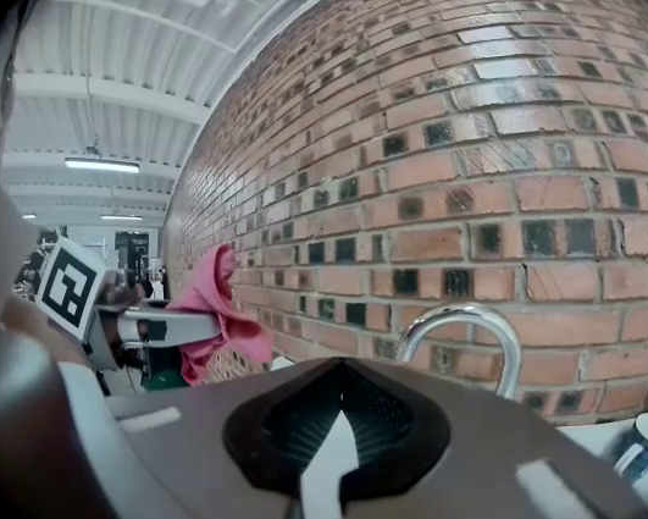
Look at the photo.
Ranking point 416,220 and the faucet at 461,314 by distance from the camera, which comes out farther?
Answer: point 416,220
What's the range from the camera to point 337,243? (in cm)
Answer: Its depth is about 36.7 centimetres.
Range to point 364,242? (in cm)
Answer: It's about 32.6 centimetres away.
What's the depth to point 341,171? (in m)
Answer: Depth: 0.361 metres.
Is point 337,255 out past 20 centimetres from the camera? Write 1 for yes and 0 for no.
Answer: 1
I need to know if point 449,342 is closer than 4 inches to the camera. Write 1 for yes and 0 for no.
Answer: 0
